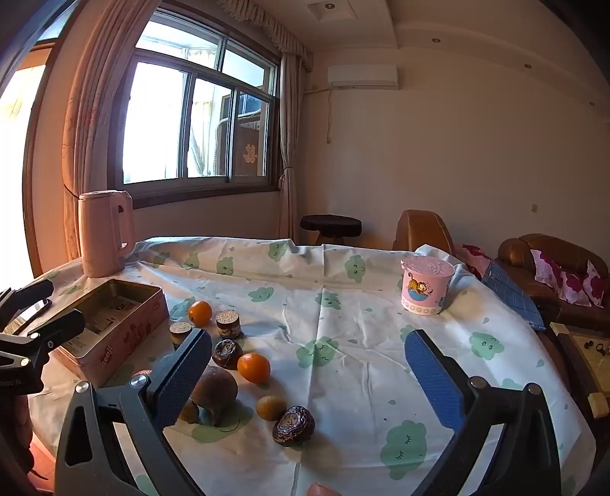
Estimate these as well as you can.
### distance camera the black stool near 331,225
83.7 in

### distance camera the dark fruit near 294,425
6.3 in

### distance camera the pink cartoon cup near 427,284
14.0 in

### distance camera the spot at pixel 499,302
11.6 in

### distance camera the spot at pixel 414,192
86.1 in

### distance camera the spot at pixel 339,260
19.7 in

